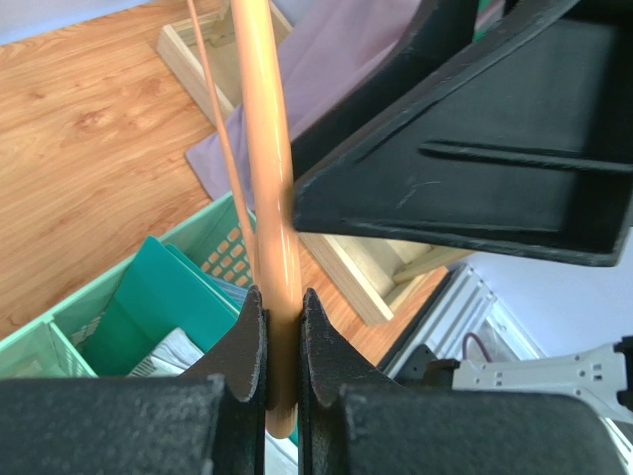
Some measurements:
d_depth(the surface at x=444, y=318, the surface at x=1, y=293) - 31.3 cm.
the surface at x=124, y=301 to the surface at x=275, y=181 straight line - 26.5 cm.
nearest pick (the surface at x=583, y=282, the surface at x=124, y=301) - The surface at x=124, y=301.
